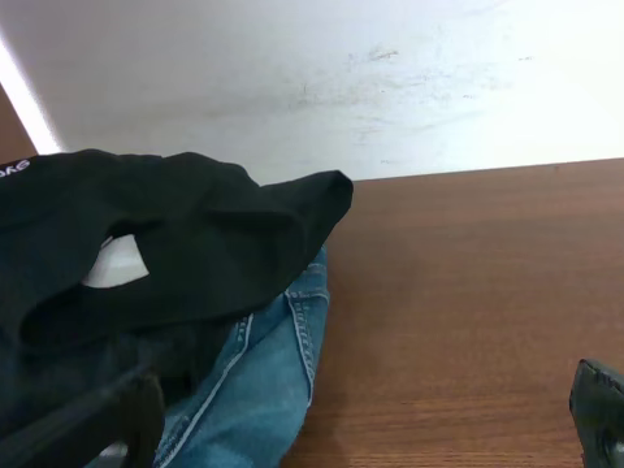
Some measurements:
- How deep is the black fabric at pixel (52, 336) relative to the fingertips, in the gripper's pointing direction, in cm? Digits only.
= 7
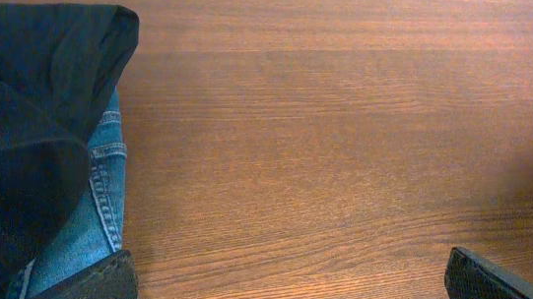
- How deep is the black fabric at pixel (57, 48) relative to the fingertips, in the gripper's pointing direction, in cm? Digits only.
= 21
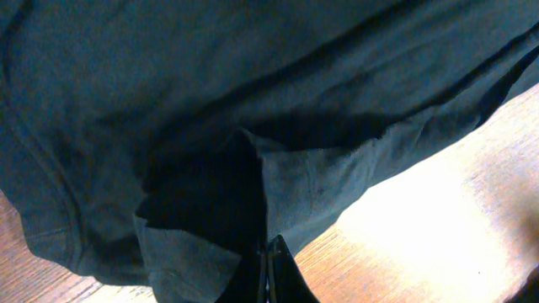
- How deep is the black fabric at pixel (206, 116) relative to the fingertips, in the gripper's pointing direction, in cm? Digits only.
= 8
